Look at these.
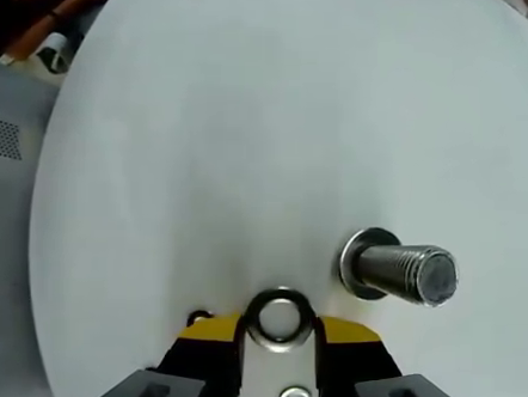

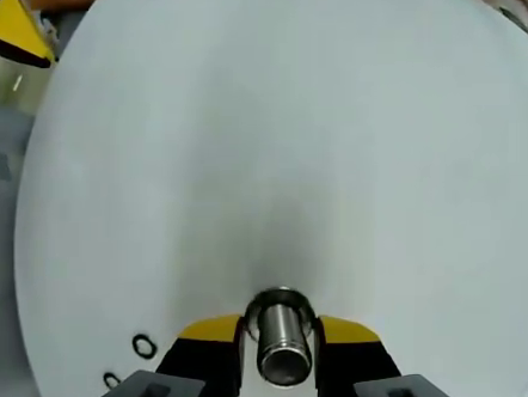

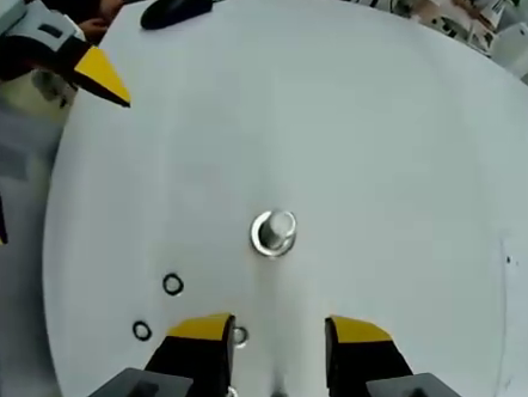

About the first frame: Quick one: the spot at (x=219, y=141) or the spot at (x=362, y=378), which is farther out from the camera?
spot at (x=219, y=141)

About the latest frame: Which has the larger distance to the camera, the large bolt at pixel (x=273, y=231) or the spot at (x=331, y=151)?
spot at (x=331, y=151)

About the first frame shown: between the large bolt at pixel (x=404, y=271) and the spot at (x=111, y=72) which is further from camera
spot at (x=111, y=72)

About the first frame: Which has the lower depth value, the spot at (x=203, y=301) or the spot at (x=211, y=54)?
spot at (x=203, y=301)

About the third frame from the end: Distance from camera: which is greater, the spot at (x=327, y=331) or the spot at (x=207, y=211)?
spot at (x=207, y=211)

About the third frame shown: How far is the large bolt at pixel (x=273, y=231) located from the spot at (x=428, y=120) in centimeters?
27.9

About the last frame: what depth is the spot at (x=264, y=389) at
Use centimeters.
17.5

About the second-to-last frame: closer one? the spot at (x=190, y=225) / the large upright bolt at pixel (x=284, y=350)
large upright bolt at pixel (x=284, y=350)

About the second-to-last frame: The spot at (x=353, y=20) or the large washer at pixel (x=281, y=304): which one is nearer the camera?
large washer at pixel (x=281, y=304)

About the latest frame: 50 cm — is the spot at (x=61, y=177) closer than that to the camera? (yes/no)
Yes.

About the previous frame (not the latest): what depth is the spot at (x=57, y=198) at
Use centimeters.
15.0

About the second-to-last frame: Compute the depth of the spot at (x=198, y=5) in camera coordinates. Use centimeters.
17.5

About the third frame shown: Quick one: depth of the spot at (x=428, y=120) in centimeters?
27.8

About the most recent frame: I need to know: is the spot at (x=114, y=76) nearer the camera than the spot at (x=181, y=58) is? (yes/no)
Yes.

